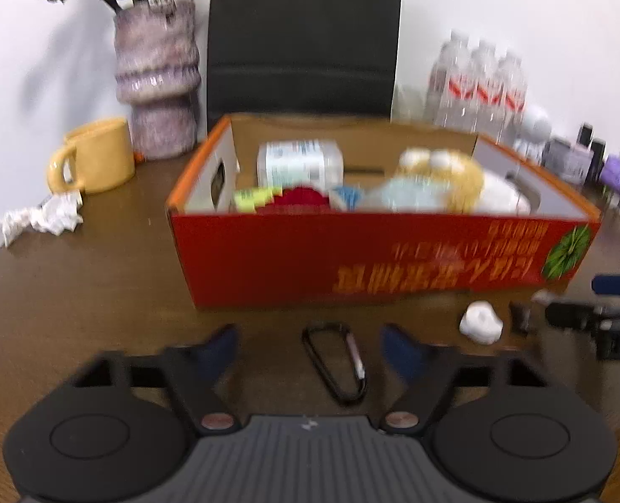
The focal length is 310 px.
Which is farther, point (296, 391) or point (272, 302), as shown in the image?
point (272, 302)

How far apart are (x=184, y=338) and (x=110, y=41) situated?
55.0 cm

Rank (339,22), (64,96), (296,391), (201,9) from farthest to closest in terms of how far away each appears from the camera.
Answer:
(64,96), (201,9), (339,22), (296,391)

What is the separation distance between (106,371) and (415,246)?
158 mm

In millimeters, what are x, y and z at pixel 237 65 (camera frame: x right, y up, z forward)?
(-95, 244, 355)

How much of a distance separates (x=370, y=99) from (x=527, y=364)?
39.4cm

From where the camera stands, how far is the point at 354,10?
31.7 centimetres

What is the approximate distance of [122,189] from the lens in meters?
0.335

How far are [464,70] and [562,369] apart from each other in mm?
475

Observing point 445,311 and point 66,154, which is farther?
point 66,154

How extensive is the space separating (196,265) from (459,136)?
360 mm

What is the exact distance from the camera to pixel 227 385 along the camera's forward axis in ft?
0.488

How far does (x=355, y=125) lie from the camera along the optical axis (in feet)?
1.126

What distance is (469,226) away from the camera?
0.540 ft

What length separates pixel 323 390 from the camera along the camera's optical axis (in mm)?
149

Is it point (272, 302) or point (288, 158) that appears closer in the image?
point (272, 302)

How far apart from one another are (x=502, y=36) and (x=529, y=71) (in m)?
0.101

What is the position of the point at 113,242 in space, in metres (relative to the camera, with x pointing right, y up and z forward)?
(-0.178, 0.008, 0.246)

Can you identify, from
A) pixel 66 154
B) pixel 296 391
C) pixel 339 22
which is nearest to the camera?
pixel 296 391

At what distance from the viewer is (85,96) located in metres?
0.430

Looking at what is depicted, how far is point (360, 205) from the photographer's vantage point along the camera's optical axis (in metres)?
0.190

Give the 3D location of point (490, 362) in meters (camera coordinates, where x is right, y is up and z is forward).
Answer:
(0.055, -0.034, 0.080)

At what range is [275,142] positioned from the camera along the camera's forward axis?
1.138 ft
